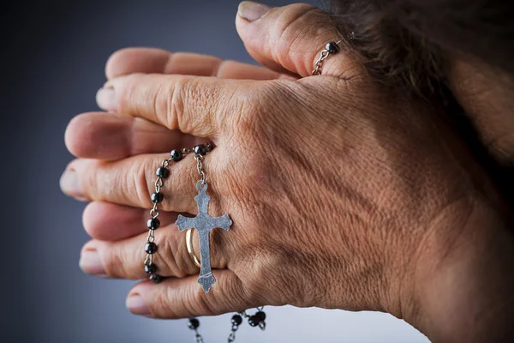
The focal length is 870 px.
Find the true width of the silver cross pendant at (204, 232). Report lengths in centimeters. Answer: 1.8 centimeters
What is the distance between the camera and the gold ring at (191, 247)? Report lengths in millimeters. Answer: 329 millimeters
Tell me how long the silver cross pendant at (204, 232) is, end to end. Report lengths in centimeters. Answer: 4.1 centimeters
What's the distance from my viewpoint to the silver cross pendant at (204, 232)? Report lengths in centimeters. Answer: 31.9 centimeters
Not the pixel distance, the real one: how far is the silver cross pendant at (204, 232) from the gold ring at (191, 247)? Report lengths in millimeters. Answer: 13 millimeters
